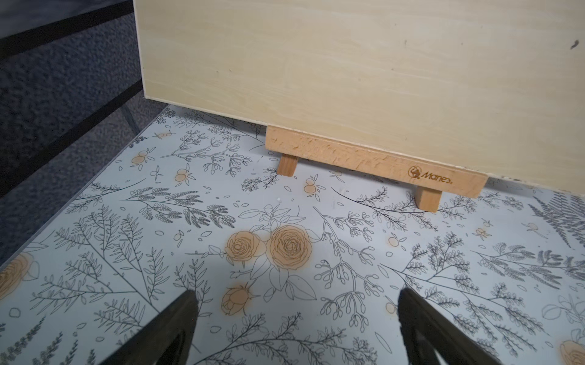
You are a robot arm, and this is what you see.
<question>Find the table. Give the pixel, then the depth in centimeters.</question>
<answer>159,253, 17 cm</answer>
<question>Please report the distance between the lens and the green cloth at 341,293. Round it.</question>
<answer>no green cloth visible</answer>
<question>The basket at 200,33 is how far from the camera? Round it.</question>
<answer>basket not visible</answer>
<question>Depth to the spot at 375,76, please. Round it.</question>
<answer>17 cm</answer>
